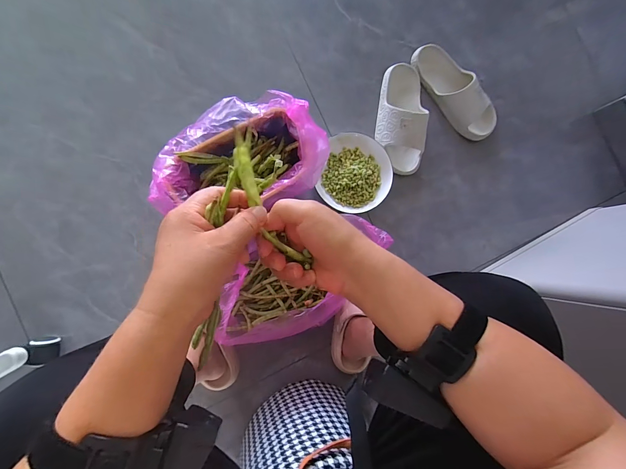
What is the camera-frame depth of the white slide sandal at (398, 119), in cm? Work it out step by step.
Edge pixels: (410, 64), (395, 173)
Real size parallel to the image plane ≈ 25.5 cm
Size in the image = √((410 − 395)² + (173 − 64)²) = 110 px
Focal length ≈ 300 px
Depth = focal length × real size ÷ size in the image = 300 × 25.5 ÷ 110 = 69.5 cm
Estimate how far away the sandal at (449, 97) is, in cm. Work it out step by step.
Edge pixels: (424, 45), (488, 135)
Real size parallel to the image plane ≈ 26.5 cm
Size in the image = √((488 − 424)² + (135 − 45)²) = 110 px
Depth = focal length × real size ÷ size in the image = 300 × 26.5 ÷ 110 = 72.3 cm
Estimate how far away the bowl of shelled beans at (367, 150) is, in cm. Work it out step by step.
Edge pixels: (353, 132), (353, 213)
Real size parallel to the image plane ≈ 18.7 cm
Size in the image = 213 − 132 = 81 px
Depth = focal length × real size ÷ size in the image = 300 × 18.7 ÷ 81 = 69.3 cm
